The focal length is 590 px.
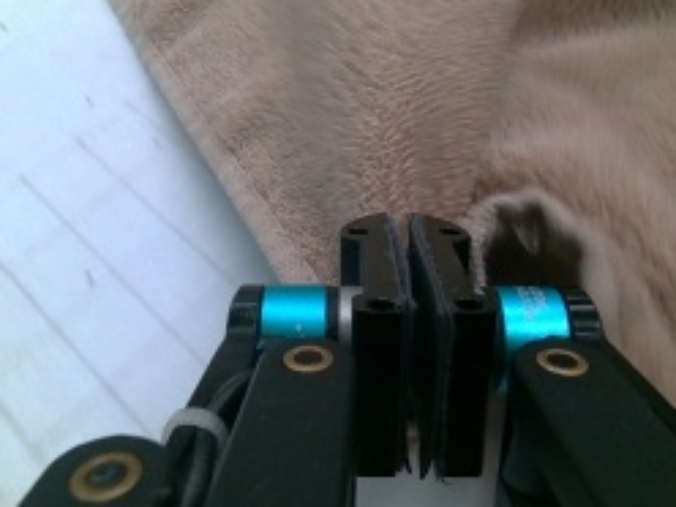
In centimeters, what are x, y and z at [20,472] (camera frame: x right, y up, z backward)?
(-7.0, -4.9, -13.2)

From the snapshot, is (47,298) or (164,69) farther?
(164,69)

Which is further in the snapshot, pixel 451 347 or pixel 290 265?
pixel 290 265

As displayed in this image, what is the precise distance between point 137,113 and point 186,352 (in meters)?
0.085

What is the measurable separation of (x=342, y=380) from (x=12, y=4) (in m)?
0.221

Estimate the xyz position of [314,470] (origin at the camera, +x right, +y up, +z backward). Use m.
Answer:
(-0.002, -0.020, -0.056)

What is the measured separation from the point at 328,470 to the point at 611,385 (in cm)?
3.5

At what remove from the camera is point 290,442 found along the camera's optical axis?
5.9cm

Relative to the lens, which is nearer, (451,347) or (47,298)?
(451,347)

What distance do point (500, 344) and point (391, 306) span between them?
16 millimetres

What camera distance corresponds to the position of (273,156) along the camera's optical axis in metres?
0.165

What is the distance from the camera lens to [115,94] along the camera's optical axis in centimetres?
19.2

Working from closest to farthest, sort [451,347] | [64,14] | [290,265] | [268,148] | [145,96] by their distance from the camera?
1. [451,347]
2. [290,265]
3. [268,148]
4. [145,96]
5. [64,14]

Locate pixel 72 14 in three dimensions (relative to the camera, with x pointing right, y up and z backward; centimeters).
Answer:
(-9.7, 8.7, -21.3)

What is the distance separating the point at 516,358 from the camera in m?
0.074

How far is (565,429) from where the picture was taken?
62 millimetres

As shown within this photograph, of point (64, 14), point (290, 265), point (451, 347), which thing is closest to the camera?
point (451, 347)

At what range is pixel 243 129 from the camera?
172 millimetres

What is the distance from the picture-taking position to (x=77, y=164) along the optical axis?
177mm

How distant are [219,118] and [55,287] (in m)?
0.066

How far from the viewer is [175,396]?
0.140 meters

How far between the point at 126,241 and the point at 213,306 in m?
0.033

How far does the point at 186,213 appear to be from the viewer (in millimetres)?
166
